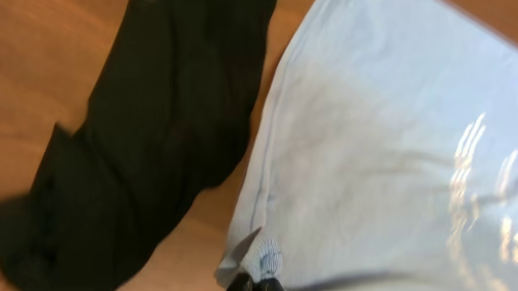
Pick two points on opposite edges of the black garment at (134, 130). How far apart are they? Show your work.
Actual span ≈ 16.5 cm
Endpoints: (89, 99), (214, 185)
Apparent span = √((214 − 89)² + (185 − 99)²) = 152 px
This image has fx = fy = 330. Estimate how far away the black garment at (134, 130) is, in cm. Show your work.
Distance = focal length × actual span / apparent span = 330 × 16.5 / 152 = 35.8 cm
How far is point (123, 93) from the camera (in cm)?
36.6
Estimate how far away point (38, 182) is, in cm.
35.1
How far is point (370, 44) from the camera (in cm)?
41.5
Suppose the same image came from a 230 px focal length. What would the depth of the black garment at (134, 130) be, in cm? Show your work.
Distance = focal length × actual span / apparent span = 230 × 16.5 / 152 = 25.0 cm
